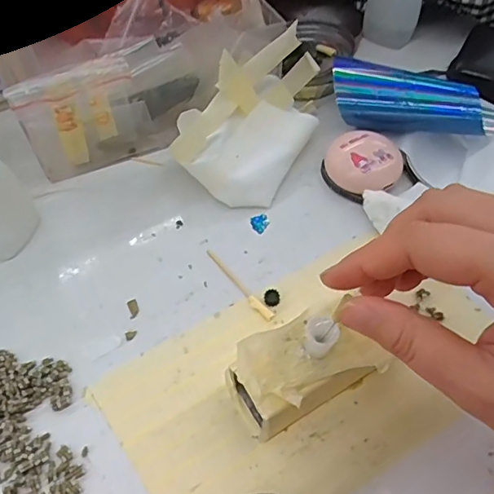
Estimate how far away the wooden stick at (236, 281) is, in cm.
28.5
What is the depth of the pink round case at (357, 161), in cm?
32.5
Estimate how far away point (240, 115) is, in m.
0.30
